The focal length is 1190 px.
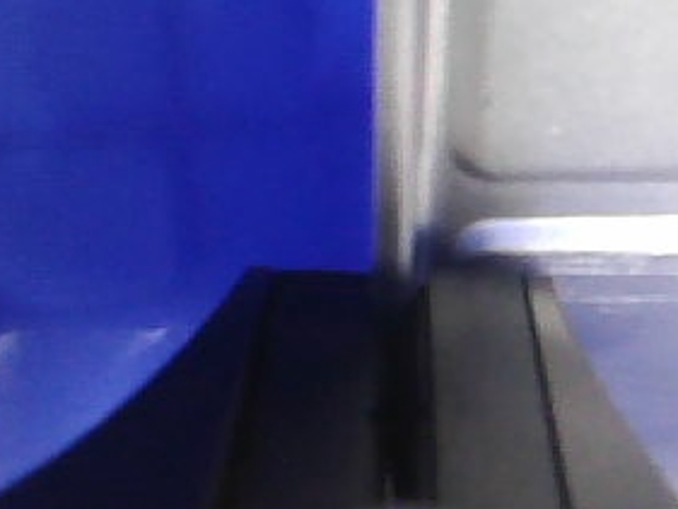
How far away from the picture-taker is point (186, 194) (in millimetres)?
220

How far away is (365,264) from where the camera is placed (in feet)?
0.723

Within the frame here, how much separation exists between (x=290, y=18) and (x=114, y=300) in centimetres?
6.1

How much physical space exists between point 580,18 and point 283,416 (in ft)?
0.161

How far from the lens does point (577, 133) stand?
0.119m

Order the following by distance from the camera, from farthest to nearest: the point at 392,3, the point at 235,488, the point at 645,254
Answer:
the point at 645,254, the point at 392,3, the point at 235,488

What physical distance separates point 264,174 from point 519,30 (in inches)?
4.33

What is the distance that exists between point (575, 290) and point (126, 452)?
0.061 meters

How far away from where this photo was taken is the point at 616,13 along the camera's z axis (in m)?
0.115

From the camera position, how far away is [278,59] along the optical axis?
217 mm

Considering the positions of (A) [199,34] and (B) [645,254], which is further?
(A) [199,34]

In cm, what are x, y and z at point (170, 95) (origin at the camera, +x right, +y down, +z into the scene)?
(-3.1, -2.9, 21.8)

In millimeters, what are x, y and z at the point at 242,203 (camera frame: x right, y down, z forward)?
(-18, -9, 220)

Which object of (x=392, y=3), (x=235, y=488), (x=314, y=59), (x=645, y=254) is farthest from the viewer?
(x=314, y=59)

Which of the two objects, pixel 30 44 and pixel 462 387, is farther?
pixel 30 44

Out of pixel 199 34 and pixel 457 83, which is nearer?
pixel 457 83

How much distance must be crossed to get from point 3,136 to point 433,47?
0.420ft

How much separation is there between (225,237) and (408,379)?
122 millimetres

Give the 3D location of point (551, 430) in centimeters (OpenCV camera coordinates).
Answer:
(1.6, 1.3, 9.2)

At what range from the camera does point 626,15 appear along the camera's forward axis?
11.5 centimetres

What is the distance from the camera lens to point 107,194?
0.219 meters

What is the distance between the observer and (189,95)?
0.218 metres

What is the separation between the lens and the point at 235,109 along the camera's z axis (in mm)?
218
